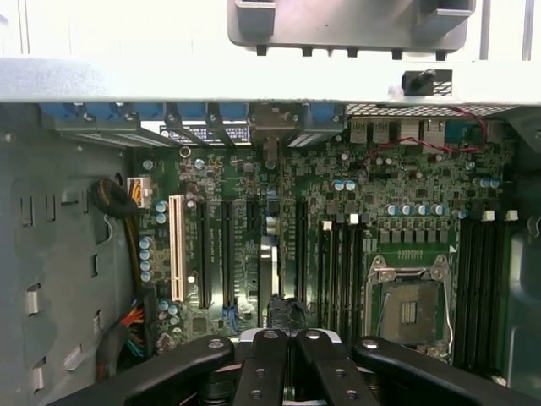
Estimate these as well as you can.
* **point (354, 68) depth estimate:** 125 millimetres.
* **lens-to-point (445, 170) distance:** 282 millimetres.
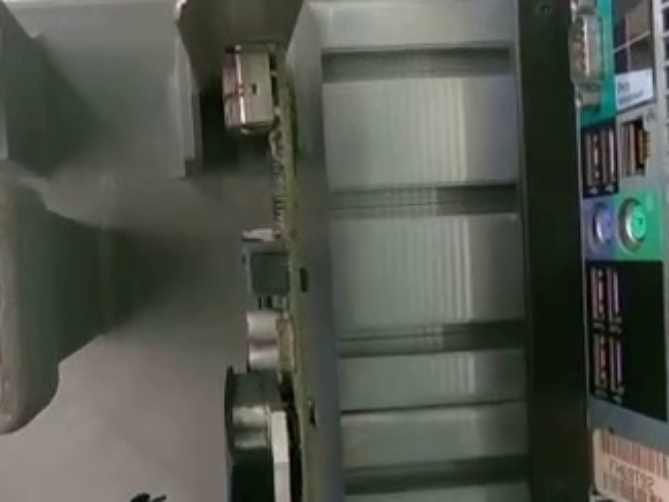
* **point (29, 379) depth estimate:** 84 millimetres.
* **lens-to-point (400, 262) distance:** 238 millimetres.
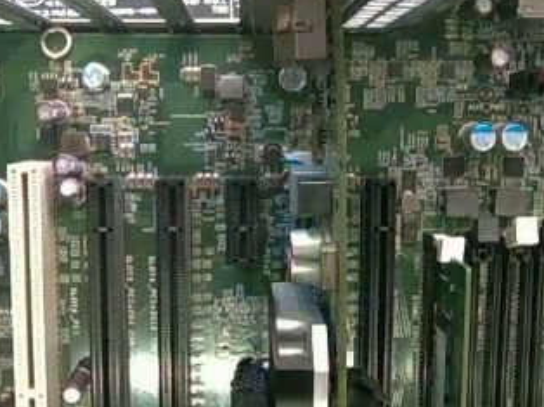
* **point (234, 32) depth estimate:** 201 millimetres.
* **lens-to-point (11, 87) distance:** 200 millimetres.
